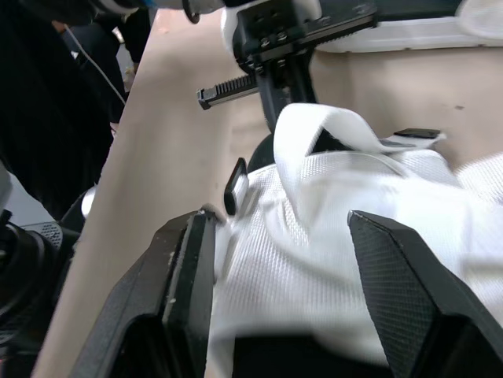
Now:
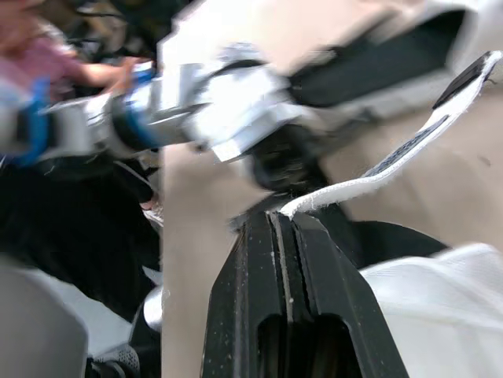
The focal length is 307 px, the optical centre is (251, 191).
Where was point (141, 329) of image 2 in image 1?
[75, 216]
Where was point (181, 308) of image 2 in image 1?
[121, 177]
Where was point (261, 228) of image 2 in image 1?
on the gripper
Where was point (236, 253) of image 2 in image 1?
on the gripper
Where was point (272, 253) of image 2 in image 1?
on the gripper
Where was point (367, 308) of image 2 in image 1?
on the gripper
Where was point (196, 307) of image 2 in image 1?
[137, 179]
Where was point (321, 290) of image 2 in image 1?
on the gripper
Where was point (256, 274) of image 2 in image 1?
on the gripper
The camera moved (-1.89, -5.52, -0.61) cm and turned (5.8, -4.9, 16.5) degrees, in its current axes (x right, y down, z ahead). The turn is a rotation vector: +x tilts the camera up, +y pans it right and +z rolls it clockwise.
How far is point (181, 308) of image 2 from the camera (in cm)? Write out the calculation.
Match in image 1: (121, 177)
Lens distortion: small
Corrected for the turn = (121, 177) rotated by (-5.8, 4.9, -16.5) degrees = (156, 241)
Parallax in y = 241 − 308 = -67 px
Pixels from centre = 241 − 191 = 50 px
Depth = (focal length × move down − pixels from centre × move ahead) / parallax = (307 × (-5.52) − 50 × (-0.61)) / (-67) = (-1694.64 − (-30.5)) / (-67) = -1664.14 / (-67) = 24.8 cm
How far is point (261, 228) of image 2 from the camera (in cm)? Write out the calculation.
Match in image 1: it moves with the camera, so can't triangulate
Depth by eye ≈ 7.5 cm
